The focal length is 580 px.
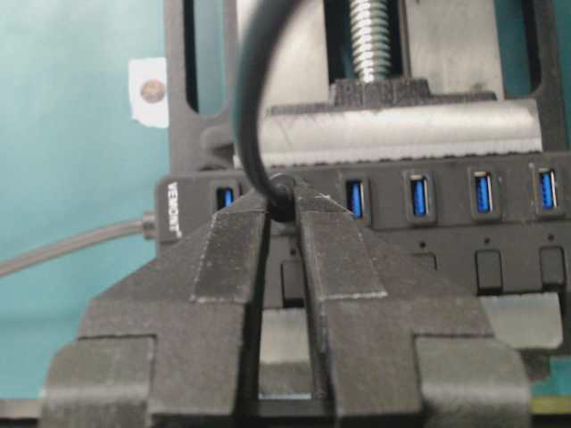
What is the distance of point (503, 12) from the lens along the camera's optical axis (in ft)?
0.82

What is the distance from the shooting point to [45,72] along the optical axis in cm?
25.1

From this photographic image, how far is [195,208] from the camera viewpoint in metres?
0.19

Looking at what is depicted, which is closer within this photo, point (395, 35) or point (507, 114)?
point (507, 114)

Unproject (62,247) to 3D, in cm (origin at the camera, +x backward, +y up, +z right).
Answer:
(-20.2, -0.9, -7.7)

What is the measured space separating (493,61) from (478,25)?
0.01 metres

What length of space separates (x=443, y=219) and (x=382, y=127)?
0.119 ft

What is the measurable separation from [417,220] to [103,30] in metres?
0.16

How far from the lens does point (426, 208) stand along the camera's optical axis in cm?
18.7

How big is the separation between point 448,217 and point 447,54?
0.07m

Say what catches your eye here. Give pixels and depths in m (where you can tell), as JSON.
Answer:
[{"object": "fixed hub", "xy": [446, 234], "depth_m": 0.186}, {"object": "USB", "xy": [283, 195]}]

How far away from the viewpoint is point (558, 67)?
0.779 ft

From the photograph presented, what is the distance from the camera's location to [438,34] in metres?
0.22

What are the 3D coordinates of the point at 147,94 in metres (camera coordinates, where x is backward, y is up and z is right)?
(-0.249, 0.054, -0.058)

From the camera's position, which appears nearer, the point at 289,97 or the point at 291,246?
the point at 291,246

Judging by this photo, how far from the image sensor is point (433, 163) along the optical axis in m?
0.19

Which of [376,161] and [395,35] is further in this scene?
[395,35]

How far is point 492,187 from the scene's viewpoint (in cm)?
18.6
